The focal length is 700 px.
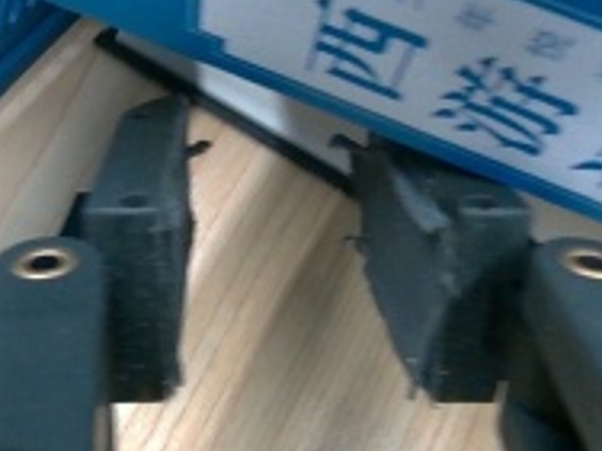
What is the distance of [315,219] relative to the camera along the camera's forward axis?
15.3 cm

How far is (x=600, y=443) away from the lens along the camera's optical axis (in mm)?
63

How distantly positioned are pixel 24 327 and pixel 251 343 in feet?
0.251

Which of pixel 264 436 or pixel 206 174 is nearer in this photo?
pixel 264 436

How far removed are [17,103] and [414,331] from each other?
112 millimetres

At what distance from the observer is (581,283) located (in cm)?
7.4

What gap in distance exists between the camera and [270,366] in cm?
13.6

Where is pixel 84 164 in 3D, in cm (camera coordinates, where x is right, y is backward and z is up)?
(-4.8, -15.0, 1.4)

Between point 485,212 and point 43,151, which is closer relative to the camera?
point 485,212

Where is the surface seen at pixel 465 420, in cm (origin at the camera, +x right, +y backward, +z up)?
(3.1, -13.8, -3.7)

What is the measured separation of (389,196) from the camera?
0.092 metres

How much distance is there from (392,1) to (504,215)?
0.027 meters

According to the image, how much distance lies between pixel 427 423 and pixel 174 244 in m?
0.077

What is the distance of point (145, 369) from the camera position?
0.082m

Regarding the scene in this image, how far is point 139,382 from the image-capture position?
0.082m

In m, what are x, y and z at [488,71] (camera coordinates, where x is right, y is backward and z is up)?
(0.019, -0.071, 0.016)

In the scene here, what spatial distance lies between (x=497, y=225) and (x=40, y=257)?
50mm

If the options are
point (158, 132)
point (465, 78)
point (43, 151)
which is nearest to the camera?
point (465, 78)

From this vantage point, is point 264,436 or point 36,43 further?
point 36,43

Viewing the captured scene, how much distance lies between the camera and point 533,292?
0.077 m

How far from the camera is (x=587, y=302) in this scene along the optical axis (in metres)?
0.072

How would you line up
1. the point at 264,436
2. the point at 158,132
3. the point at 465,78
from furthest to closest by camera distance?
the point at 264,436 > the point at 158,132 > the point at 465,78

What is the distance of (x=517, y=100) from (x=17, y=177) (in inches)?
4.41
